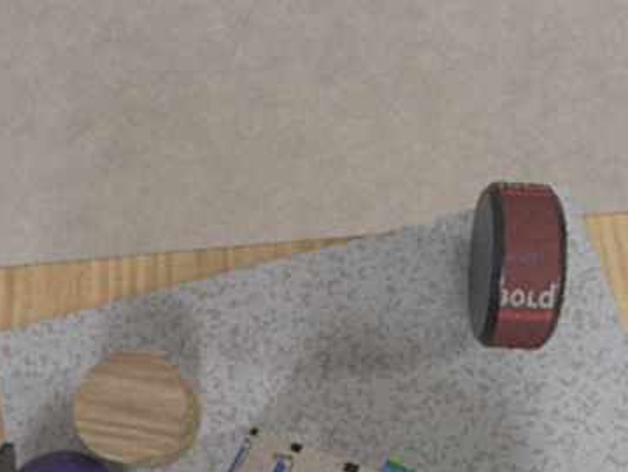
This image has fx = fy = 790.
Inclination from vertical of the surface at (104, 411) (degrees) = 90
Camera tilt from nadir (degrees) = 21
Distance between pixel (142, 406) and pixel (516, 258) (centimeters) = 19.0
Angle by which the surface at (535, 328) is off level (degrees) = 64
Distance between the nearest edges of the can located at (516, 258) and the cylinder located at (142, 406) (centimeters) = 14.7
